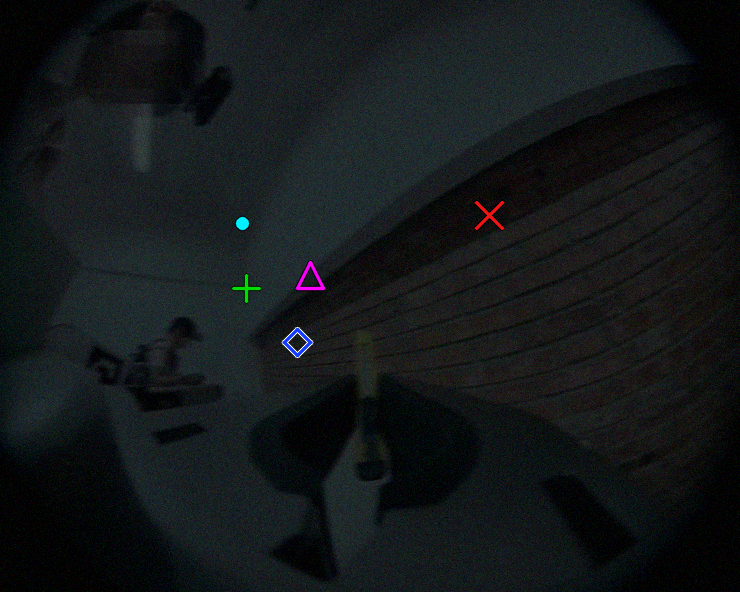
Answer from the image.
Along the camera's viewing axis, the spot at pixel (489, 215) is 37.0 cm out.
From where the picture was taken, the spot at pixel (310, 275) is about 71.3 cm away.
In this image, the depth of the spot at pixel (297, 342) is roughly 101.8 cm.
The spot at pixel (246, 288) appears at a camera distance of 173.6 cm.
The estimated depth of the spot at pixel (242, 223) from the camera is 219.9 cm.
